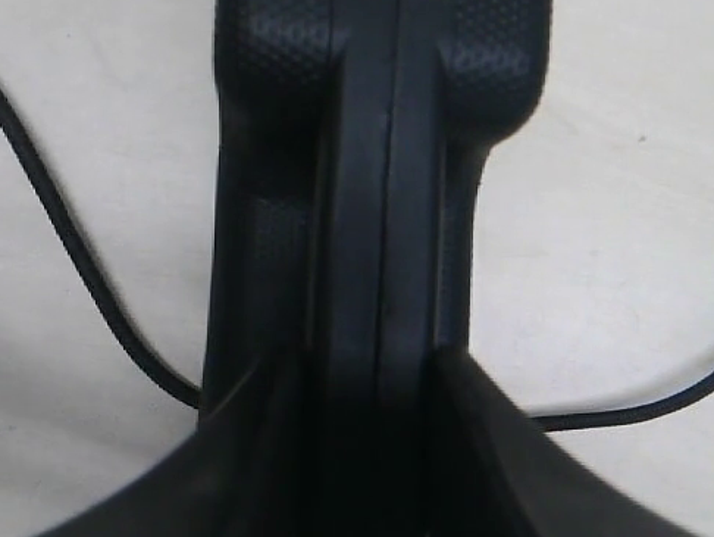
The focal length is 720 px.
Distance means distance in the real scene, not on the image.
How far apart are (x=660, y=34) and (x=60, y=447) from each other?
34.3cm

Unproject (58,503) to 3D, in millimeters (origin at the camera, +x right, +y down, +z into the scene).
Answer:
(-125, 98, 308)

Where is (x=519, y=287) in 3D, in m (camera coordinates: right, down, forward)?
(0.077, 0.009, 0.346)

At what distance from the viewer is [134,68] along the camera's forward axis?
31.9 cm

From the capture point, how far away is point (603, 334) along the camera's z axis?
13.87 inches

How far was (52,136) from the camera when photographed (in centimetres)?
31.2

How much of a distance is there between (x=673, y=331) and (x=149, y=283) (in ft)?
0.818

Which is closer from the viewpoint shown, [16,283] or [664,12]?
[16,283]

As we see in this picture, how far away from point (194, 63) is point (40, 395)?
0.158 metres

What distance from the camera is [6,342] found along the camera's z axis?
1.005 ft

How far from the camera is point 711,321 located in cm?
36.3

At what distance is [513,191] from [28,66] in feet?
0.743

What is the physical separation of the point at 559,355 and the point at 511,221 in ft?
0.220

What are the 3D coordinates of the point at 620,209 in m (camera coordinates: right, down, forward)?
(0.129, -0.029, 0.357)

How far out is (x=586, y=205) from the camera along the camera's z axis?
0.354 m

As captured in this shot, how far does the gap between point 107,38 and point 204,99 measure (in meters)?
0.049

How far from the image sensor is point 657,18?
367 millimetres

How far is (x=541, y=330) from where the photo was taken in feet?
1.138

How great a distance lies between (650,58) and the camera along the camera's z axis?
1.197ft
